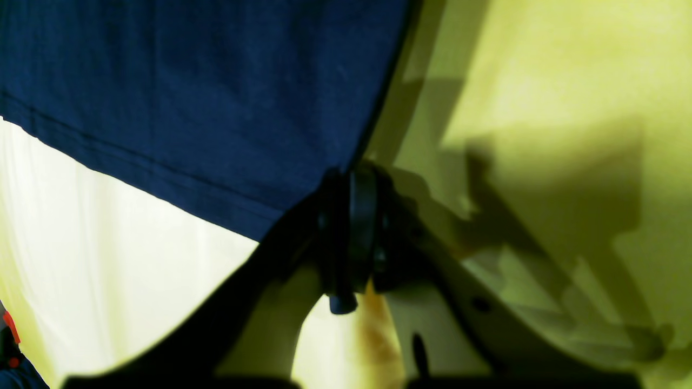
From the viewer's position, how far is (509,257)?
0.363 feet

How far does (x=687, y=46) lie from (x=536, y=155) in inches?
1.71

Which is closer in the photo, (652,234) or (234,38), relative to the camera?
(652,234)

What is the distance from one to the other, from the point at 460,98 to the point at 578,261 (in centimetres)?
7.0

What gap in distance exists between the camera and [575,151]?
9.2cm

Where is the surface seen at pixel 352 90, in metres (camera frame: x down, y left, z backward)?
(-0.043, 0.000, -0.118)

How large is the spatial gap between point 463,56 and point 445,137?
2.7 centimetres

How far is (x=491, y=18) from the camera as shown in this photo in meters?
0.092

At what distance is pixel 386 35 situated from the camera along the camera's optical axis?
10.7 centimetres

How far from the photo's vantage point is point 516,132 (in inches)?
3.84

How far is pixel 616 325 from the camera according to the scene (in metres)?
0.101

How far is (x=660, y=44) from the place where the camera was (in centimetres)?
7.7

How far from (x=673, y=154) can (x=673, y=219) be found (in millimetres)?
20

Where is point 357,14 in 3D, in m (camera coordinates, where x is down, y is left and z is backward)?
(-0.068, -0.002, -0.109)

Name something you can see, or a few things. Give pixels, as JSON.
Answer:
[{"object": "stitched hem", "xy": [135, 167]}]

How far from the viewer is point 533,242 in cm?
10.5
